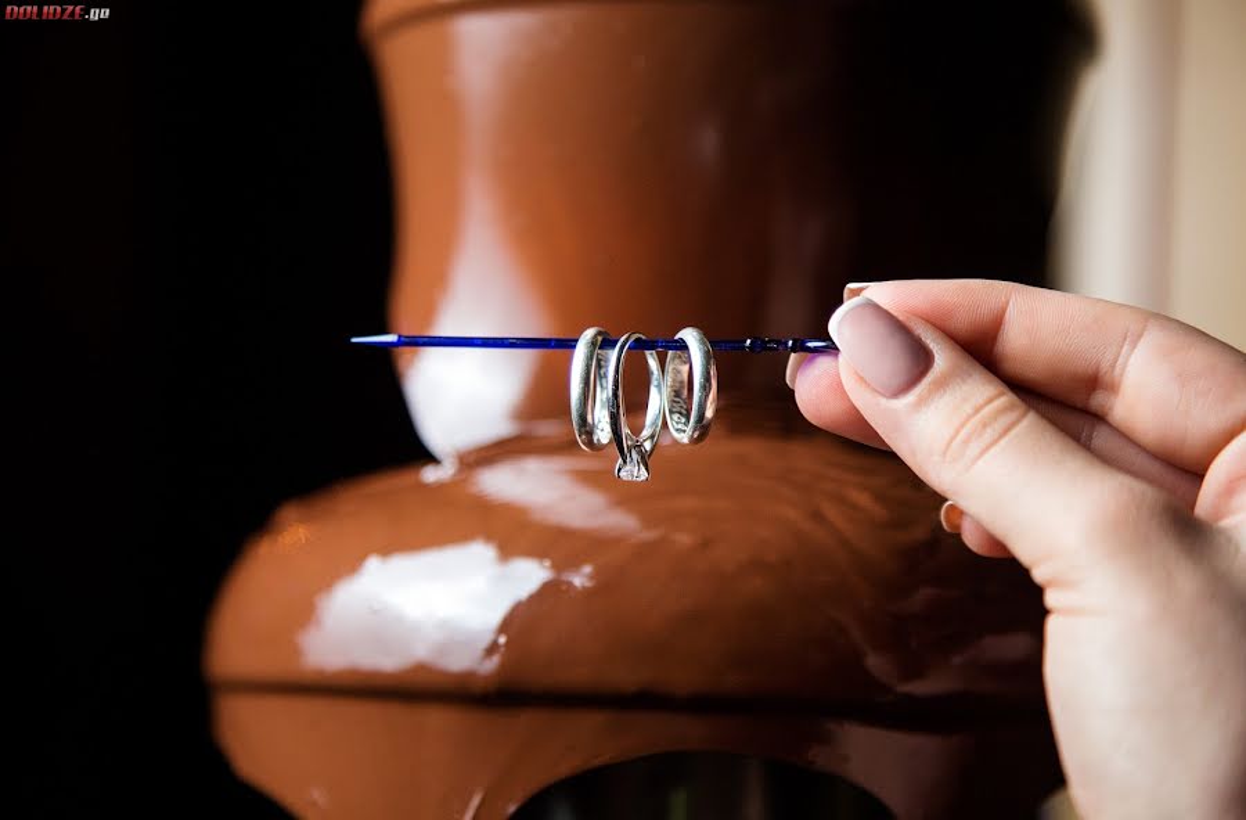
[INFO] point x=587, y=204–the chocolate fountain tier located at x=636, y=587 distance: 12.3 cm
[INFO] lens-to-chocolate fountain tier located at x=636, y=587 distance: 37.1 cm
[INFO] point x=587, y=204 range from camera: 44.0 cm
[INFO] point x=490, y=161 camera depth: 45.2 cm
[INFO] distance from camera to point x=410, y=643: 37.8 cm
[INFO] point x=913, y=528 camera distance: 39.5 cm
